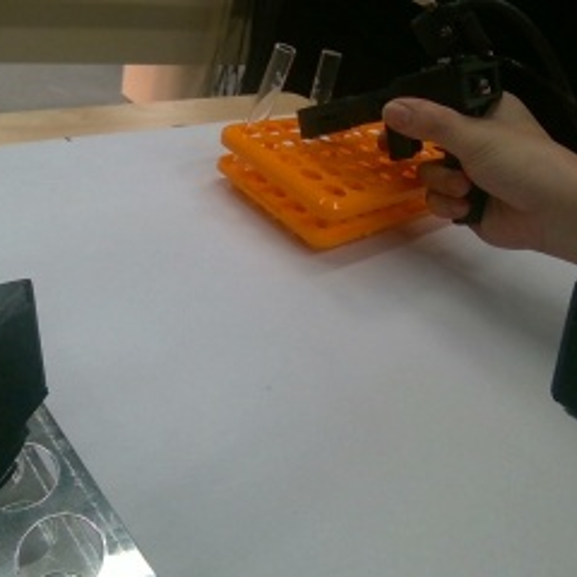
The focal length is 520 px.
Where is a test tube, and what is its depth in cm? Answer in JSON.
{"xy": [275, 73], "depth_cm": 37.6}
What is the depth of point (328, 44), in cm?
140.6
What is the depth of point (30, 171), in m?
0.378
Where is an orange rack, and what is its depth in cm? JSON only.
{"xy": [325, 183], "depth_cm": 36.9}
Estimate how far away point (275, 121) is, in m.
0.429
